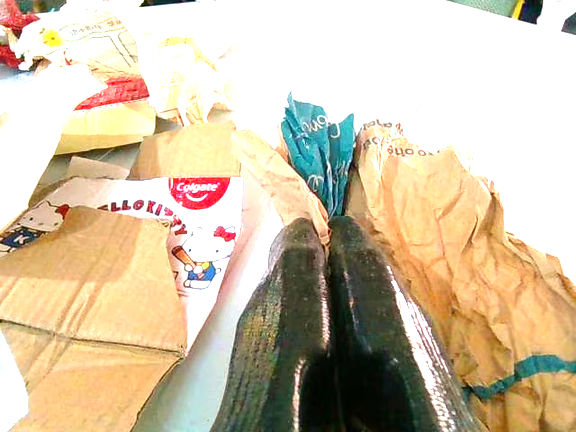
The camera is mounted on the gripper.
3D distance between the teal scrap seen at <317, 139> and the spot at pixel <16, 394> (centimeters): 12.9
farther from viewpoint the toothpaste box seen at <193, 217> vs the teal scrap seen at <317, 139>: toothpaste box
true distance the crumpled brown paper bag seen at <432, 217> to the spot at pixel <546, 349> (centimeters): 4.3
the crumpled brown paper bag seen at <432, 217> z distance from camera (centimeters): 10.7
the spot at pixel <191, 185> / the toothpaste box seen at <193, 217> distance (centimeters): 1.8
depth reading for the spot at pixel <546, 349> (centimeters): 7.5
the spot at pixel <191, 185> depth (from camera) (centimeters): 17.8
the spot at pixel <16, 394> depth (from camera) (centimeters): 12.1
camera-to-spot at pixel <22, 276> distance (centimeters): 14.6
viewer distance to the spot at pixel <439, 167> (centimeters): 11.5
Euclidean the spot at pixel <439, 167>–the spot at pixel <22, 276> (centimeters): 16.2
